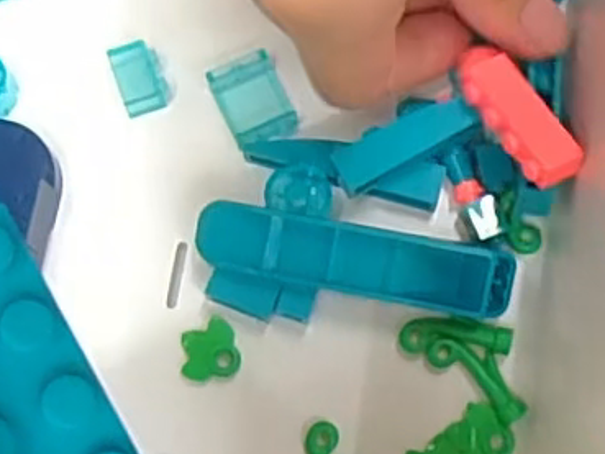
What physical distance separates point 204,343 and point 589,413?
0.089 meters

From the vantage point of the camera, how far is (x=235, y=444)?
216 mm

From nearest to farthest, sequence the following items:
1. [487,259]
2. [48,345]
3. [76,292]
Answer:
[48,345] → [487,259] → [76,292]

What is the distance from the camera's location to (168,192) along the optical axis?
234 millimetres

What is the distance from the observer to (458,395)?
0.216m

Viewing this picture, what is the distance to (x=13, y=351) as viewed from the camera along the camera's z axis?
88 millimetres

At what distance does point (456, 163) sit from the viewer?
0.225 m

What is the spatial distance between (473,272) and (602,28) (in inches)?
2.84

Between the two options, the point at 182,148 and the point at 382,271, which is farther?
the point at 182,148

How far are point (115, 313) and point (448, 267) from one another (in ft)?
0.258

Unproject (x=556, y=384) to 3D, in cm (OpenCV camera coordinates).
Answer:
(5.8, 3.6, 21.7)

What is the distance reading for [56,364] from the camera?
3.52 inches

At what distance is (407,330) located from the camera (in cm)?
22.0

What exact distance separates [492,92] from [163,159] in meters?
0.082

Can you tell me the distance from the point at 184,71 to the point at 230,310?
0.206 ft

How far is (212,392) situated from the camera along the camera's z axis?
0.718 ft

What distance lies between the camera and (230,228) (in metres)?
0.217

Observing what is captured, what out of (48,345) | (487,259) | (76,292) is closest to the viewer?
(48,345)

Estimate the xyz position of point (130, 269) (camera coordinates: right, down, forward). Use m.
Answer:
(-0.041, 0.010, 0.230)

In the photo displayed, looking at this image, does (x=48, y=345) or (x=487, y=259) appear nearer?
(x=48, y=345)

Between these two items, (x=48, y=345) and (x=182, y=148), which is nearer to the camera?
(x=48, y=345)

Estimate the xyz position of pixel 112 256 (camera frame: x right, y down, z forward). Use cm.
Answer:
(-4.6, 0.7, 23.2)

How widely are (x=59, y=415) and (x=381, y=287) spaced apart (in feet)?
0.429
